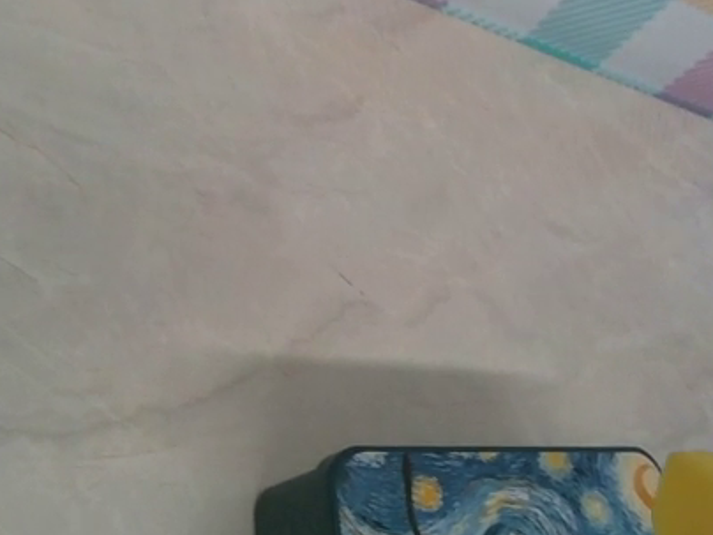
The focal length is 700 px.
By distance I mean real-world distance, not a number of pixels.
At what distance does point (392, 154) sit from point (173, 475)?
0.802 feet

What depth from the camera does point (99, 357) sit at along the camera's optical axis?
0.29 metres

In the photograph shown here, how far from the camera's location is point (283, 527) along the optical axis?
27.2 cm

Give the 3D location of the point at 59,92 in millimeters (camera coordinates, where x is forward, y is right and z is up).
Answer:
(338, -152, 89)

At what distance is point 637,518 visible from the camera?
31.1 cm

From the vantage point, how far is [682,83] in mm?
693

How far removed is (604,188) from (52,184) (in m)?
0.41

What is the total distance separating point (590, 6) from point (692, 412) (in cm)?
33.6

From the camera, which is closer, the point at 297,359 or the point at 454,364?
the point at 297,359

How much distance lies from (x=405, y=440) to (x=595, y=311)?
19.3cm

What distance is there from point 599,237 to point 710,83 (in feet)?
0.96

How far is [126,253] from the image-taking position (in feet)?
1.05

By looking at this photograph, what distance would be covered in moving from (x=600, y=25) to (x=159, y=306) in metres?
0.48

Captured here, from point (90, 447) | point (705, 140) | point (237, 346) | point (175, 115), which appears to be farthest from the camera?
point (705, 140)

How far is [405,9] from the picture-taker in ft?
1.72

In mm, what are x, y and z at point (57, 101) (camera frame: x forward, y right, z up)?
(336, -151, 84)

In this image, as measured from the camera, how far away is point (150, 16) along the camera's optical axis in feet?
1.28

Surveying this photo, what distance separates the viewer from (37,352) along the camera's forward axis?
28.2 cm

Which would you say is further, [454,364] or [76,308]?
[454,364]

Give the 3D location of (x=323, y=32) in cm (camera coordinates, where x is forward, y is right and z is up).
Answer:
(46.4, -2.2, 16.0)

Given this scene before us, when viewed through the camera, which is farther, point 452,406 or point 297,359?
point 452,406

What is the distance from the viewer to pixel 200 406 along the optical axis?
308 mm

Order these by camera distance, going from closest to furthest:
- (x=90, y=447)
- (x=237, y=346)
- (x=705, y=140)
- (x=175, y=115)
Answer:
1. (x=90, y=447)
2. (x=237, y=346)
3. (x=175, y=115)
4. (x=705, y=140)
